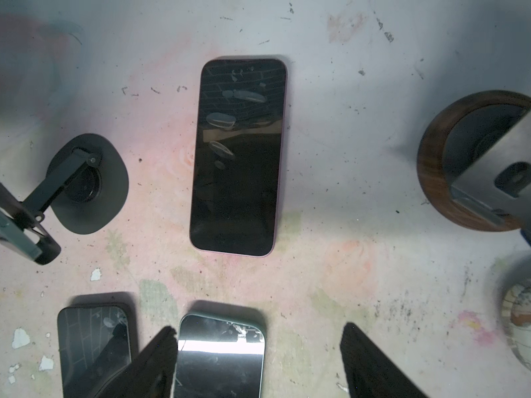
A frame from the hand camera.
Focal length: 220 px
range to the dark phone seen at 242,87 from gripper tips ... 6 inches
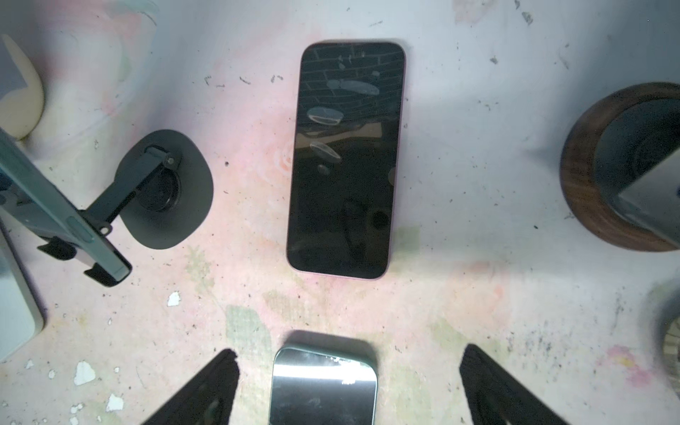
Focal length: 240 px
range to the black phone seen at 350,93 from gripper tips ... 6 inches
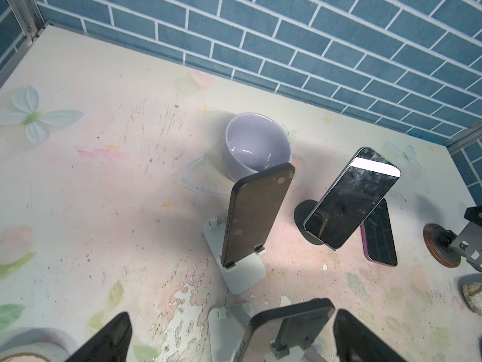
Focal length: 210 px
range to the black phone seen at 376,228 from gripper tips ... 18 inches
